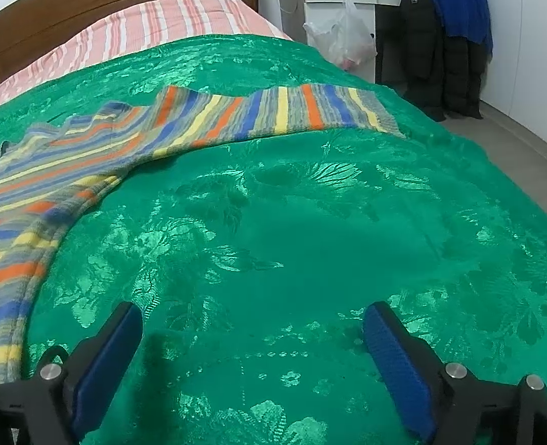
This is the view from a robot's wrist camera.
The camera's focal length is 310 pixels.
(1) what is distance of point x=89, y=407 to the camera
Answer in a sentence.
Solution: The estimated depth of point x=89, y=407 from the camera is 2.3 in.
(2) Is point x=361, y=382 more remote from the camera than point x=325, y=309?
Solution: No.
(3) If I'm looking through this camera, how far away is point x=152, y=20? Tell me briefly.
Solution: The picture puts point x=152, y=20 at a depth of 46.2 in.
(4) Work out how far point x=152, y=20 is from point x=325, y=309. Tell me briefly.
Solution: Point x=152, y=20 and point x=325, y=309 sit about 61.1 in from each other.
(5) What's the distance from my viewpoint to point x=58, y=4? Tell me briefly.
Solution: In camera coordinates, point x=58, y=4 has a depth of 46.2 in.
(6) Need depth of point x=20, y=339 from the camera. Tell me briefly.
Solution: The z-distance from the camera to point x=20, y=339 is 4.7 in.
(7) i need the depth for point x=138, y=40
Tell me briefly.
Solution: Point x=138, y=40 is at a depth of 44.3 in.
